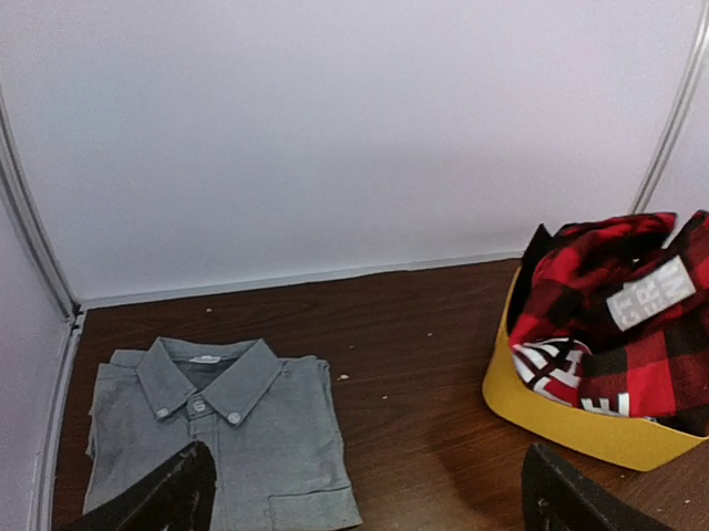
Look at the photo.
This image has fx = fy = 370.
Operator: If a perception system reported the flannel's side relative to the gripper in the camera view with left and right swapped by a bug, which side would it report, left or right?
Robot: left
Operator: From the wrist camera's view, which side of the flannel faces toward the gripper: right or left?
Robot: left
